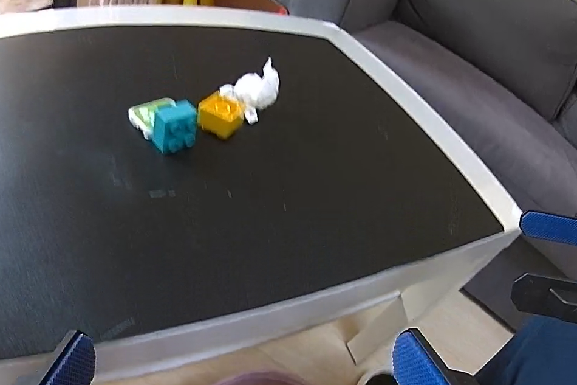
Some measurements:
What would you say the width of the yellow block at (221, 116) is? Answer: My estimate is 41 millimetres.
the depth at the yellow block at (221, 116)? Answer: About 308 millimetres.
